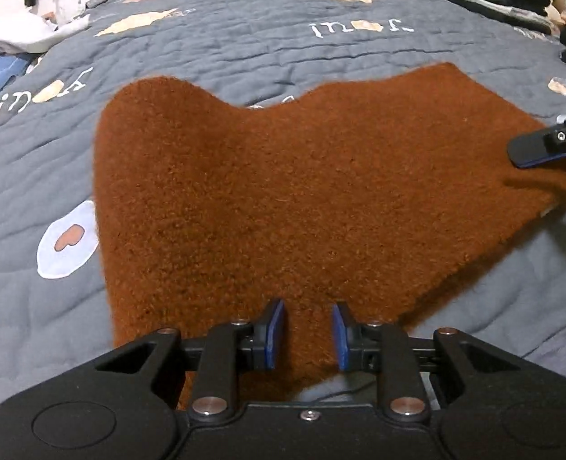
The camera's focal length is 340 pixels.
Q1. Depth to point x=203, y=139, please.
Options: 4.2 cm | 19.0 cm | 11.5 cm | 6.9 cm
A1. 19.0 cm

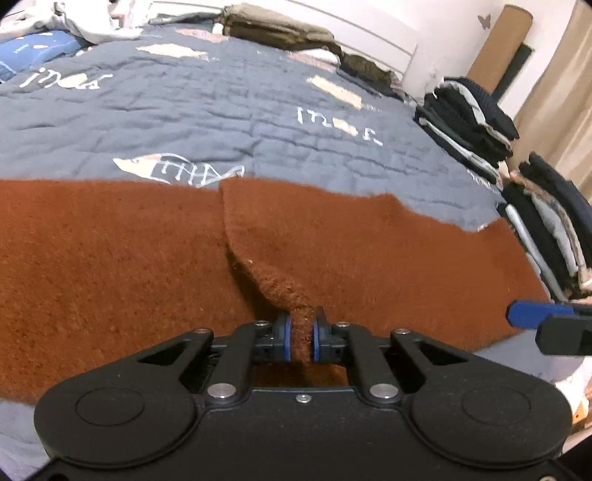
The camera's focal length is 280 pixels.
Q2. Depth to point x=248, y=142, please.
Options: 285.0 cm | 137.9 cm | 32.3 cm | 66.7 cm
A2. 32.3 cm

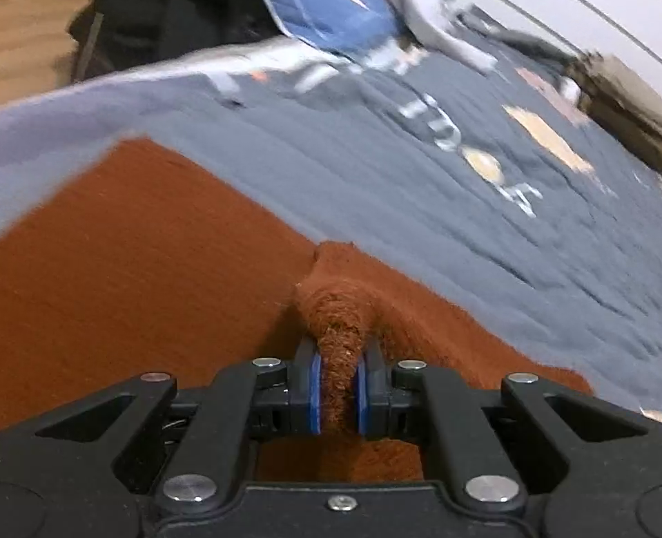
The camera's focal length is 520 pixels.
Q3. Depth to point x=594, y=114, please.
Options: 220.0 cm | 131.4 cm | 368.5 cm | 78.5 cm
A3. 131.4 cm

